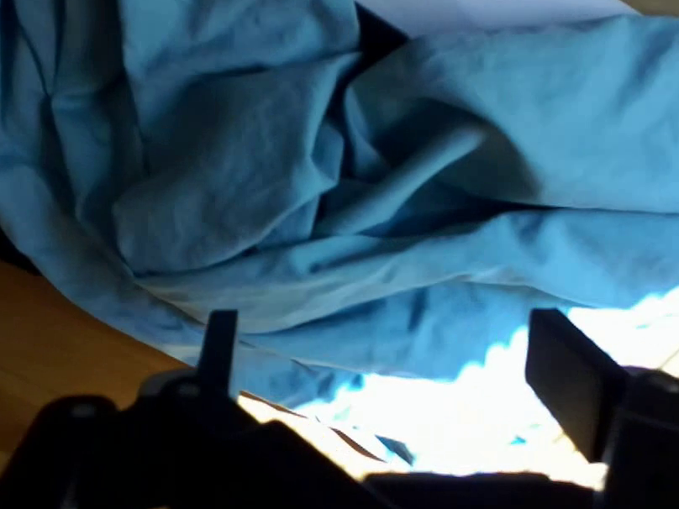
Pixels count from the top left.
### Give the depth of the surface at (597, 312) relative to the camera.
Around 376 millimeters

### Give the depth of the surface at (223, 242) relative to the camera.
Around 268 millimeters

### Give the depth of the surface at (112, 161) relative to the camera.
Around 303 millimeters

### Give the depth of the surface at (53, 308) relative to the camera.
Around 417 millimeters

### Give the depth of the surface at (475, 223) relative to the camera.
Around 330 millimeters

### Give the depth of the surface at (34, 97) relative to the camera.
Around 304 millimeters

